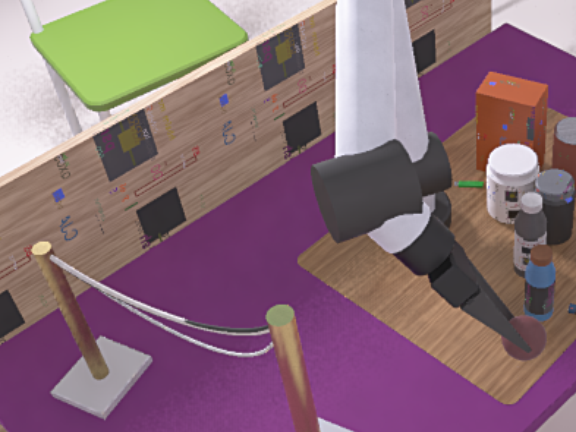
<question>From the camera's point of view, is the jar seen at (557,204) more than 2.7ft away?</question>
<answer>Yep</answer>
<question>does point (528,251) sit further than 3.3ft away from the lens</question>
<answer>Yep</answer>
<question>Estimate the distance that separates point (353,22) and the ball seen at (529,336). Tell me briefly.</question>
<answer>roughly 1.4ft</answer>
<question>What's the length of the vector from point (396,57) to point (368,21)? Tell me briefly.</question>
<answer>Looks like 0.6ft.</answer>
